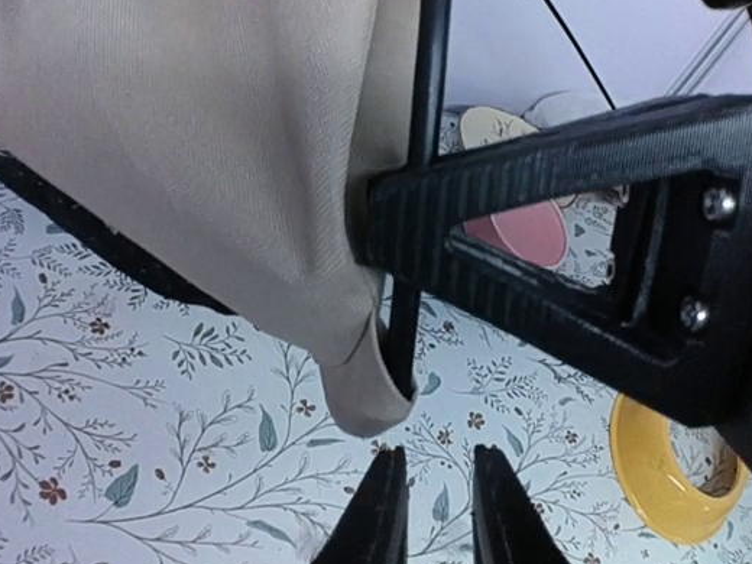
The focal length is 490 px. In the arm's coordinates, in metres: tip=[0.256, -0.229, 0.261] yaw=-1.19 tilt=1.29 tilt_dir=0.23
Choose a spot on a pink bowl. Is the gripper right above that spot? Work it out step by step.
Pink bowl: at (528, 233)
Spot straight below the gripper: (255, 553)
Gap right in the picture ≈ 0.208 m
Gap up in the picture ≈ 0.334 m
Picture right, in the arm's axes = (cos(yaw), sin(yaw)) = (cos(-1.19), sin(-1.19)) = (0.372, -0.928)
Picture up, in the arm's axes = (-sin(yaw), cos(yaw)) = (0.928, 0.372)
Move = gap right × picture right + gap up × picture up = 0.208 × (0.372, -0.928) + 0.334 × (0.928, 0.372) = (0.387, -0.069) m
New position = tip + move = (0.256, -0.229) + (0.387, -0.069) = (0.643, -0.298) m
Distance to move = √(0.387² + (-0.069)²) = 0.393 m
Lined up (within 0.02 m)? 0.393 ≥ 0.02, so no
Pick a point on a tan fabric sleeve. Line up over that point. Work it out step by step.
Tan fabric sleeve: at (185, 70)
Spot straight below the gripper: (255, 553)
Gap right in the picture ≈ -0.076 m
Gap up in the picture ≈ 0.055 m
Picture right, in the arm's axes = (cos(yaw), sin(yaw)) = (cos(-1.19), sin(-1.19)) = (0.372, -0.928)
Picture up, in the arm's axes = (-sin(yaw), cos(yaw)) = (0.928, 0.372)
Move = gap right × picture right + gap up × picture up = -0.076 × (0.372, -0.928) + 0.055 × (0.928, 0.372) = (0.023, 0.091) m
New position = tip + move = (0.256, -0.229) + (0.023, 0.091) = (0.279, -0.138) m
Distance to move = √(0.023² + 0.091²) = 0.094 m
Lined up before moving (within 0.02 m)? 0.094 ≥ 0.02, so no
